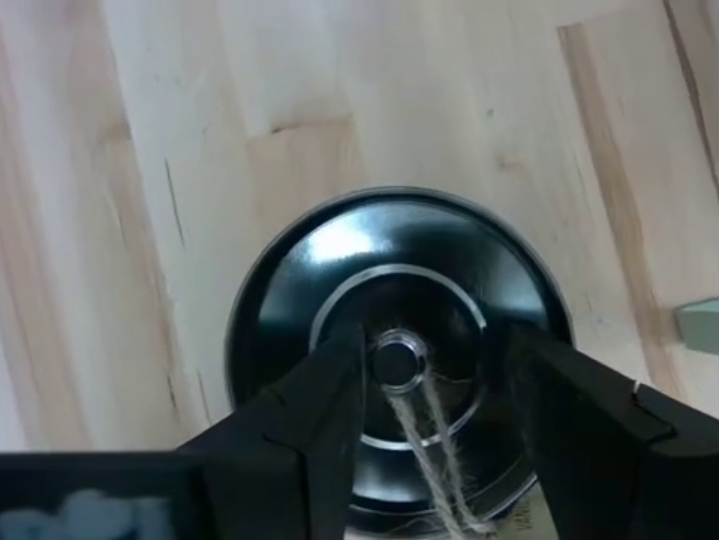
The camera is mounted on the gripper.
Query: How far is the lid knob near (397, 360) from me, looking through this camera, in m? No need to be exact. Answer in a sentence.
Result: The lid knob near (397, 360) appears at a camera distance of 0.12 m.
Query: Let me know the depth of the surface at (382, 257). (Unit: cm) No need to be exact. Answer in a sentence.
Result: Seen from the camera, the surface at (382, 257) lies at a depth of 12 cm.
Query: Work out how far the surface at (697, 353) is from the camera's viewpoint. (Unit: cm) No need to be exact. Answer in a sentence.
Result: The distance from the camera to the surface at (697, 353) is 18 cm.
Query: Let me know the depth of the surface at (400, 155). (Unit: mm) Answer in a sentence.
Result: Measured from the camera, the surface at (400, 155) is 192 mm away.
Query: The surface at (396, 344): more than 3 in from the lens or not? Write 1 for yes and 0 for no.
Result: 1
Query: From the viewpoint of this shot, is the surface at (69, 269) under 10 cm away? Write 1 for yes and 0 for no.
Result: 0
